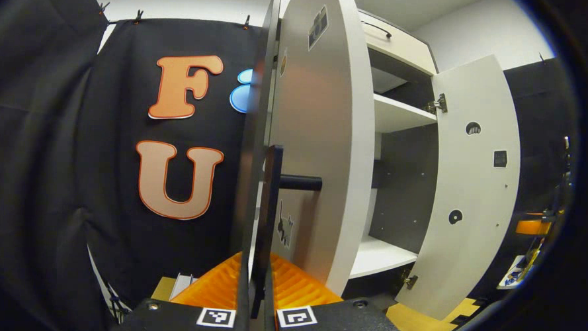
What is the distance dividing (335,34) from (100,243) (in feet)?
3.429

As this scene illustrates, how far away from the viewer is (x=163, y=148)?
0.646 metres

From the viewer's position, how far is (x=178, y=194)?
0.683 m

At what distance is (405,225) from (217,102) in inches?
32.10

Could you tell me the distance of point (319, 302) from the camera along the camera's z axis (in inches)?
3.23

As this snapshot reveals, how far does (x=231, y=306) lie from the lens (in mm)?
74

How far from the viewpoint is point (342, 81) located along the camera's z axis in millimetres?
121

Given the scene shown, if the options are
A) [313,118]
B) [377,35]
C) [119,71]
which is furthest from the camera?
[119,71]

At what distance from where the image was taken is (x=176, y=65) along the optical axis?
0.648 meters

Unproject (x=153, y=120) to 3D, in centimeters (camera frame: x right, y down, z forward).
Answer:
(-51.0, -18.2, 63.6)

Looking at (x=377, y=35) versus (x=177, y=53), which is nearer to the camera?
(x=377, y=35)

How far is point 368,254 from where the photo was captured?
0.542m

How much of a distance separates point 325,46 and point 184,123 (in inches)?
26.90

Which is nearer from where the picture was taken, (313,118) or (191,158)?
(313,118)

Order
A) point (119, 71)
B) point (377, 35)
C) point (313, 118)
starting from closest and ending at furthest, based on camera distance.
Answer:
1. point (313, 118)
2. point (377, 35)
3. point (119, 71)

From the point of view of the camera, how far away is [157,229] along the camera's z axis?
25.96 inches

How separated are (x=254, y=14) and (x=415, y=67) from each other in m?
0.824

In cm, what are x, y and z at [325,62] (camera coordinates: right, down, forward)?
(2.7, -8.9, 14.6)

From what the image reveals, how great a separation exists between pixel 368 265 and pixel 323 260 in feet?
1.442

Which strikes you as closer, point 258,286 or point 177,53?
point 258,286

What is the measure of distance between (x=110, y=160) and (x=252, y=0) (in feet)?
3.702

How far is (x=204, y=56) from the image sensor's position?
26.95 inches

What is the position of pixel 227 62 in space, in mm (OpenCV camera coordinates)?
(-254, -467, 721)
